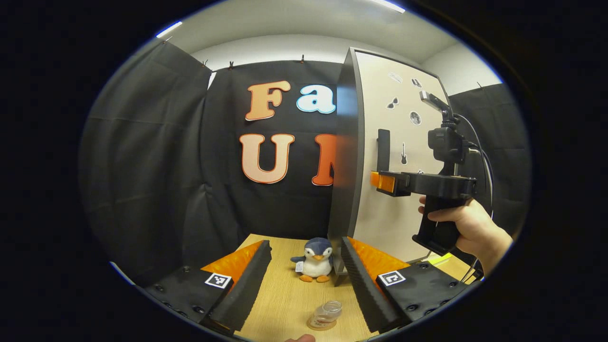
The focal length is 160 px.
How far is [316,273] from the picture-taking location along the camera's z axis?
0.46 meters

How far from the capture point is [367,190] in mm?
341

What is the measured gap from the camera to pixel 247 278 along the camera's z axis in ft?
0.24

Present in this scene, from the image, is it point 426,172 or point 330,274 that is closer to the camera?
point 426,172

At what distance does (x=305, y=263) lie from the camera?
47.6cm

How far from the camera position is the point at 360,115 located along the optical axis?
33.3 cm

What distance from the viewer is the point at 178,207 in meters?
0.63

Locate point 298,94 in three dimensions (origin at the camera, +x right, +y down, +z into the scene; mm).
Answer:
(-25, -553, 834)

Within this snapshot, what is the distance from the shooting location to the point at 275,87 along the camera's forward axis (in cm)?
83.6

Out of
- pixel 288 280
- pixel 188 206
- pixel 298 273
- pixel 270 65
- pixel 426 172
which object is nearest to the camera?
pixel 426 172

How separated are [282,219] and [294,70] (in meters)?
1.12

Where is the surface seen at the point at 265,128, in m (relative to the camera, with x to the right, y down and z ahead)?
(-0.216, -0.295, 0.828)

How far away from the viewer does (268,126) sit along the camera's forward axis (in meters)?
0.83

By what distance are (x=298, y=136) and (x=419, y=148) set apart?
0.62m

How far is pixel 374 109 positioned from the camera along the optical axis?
0.32 metres

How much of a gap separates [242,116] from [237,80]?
36.0 cm

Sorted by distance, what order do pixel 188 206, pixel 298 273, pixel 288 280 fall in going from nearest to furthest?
pixel 288 280
pixel 298 273
pixel 188 206

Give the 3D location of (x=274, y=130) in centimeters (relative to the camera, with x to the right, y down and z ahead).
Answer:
(-15.8, -27.1, 82.4)

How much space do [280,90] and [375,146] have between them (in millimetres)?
796

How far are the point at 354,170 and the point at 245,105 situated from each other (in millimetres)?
835

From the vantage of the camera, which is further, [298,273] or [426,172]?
[298,273]

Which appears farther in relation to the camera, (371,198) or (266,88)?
(266,88)

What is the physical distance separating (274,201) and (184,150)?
64.6 centimetres
